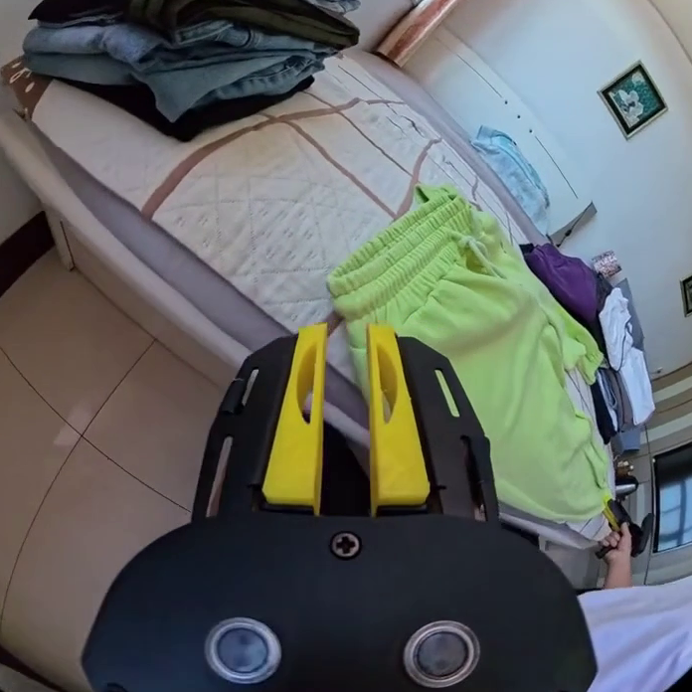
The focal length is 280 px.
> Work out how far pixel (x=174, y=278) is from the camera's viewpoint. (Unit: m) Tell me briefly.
Judging by eye, pixel (x=174, y=278) is 0.212 metres from the camera.
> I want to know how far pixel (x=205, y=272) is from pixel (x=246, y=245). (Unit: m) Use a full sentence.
Measured point to point, pixel (x=205, y=272) and pixel (x=246, y=245) are 0.042 metres apart.
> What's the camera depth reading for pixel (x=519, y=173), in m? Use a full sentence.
From where the picture was taken, pixel (x=519, y=173) is about 1.412 metres away.
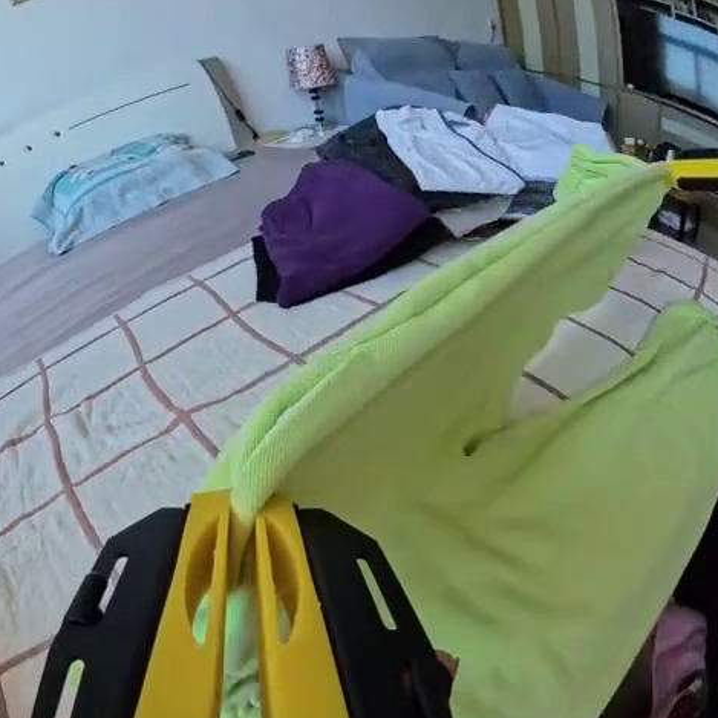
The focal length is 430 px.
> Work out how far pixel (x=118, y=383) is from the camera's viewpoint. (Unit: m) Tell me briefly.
Judging by eye, pixel (x=118, y=383) is 0.622 metres from the camera.
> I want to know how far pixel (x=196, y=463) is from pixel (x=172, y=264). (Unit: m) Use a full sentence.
Measured point to point, pixel (x=196, y=463) and pixel (x=172, y=264) are 0.695 metres apart.
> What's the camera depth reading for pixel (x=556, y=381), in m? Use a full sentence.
From where the picture was taken, pixel (x=556, y=381) is about 0.569 metres away.
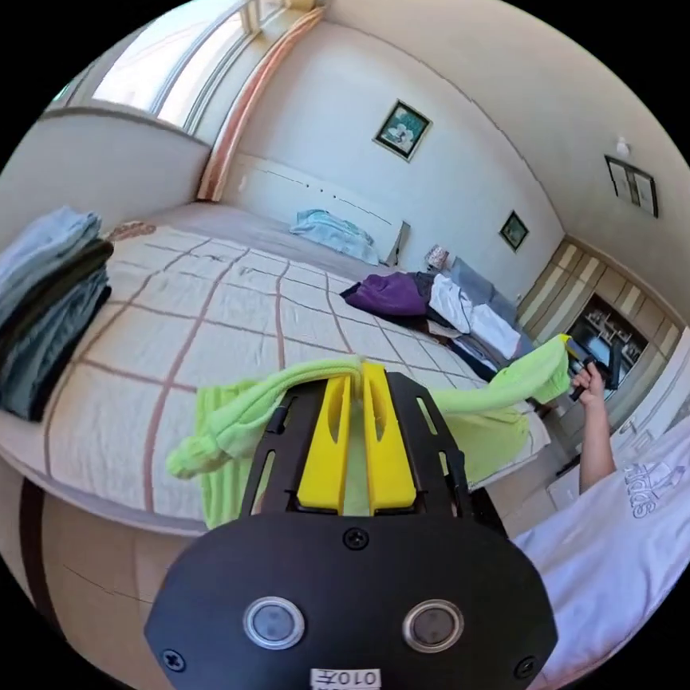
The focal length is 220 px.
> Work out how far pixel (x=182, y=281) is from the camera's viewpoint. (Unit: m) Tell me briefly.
Judging by eye, pixel (x=182, y=281) is 0.490 metres from the camera.
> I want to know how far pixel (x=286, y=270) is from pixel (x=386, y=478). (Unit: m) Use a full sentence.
Measured point to point, pixel (x=286, y=270) and pixel (x=386, y=478) are 0.899 metres apart.
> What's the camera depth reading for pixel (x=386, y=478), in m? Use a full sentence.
From where the picture was taken, pixel (x=386, y=478) is about 0.063 metres away.
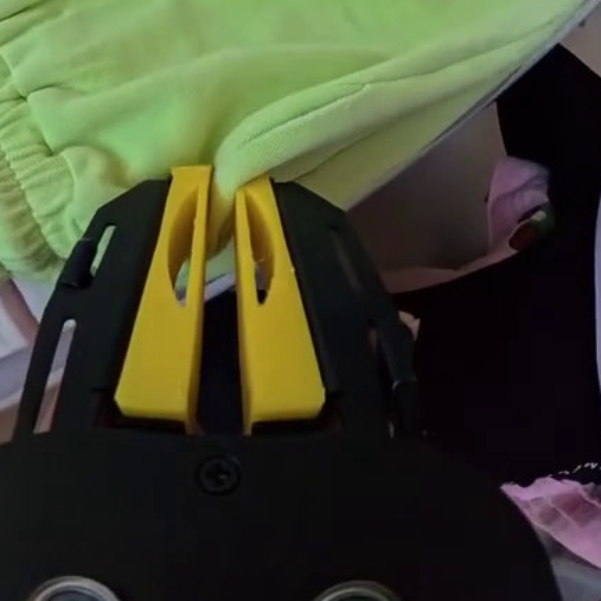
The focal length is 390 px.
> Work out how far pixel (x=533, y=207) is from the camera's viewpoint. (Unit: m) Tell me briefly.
Judging by eye, pixel (x=533, y=207) is 0.513 metres from the camera.
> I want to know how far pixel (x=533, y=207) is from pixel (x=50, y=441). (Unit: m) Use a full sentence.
Measured point to point, pixel (x=533, y=207) and pixel (x=50, y=441) are 0.609 metres apart.
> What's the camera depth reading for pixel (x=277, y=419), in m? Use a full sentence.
From where the picture was taken, pixel (x=277, y=419) is about 0.072 metres away.
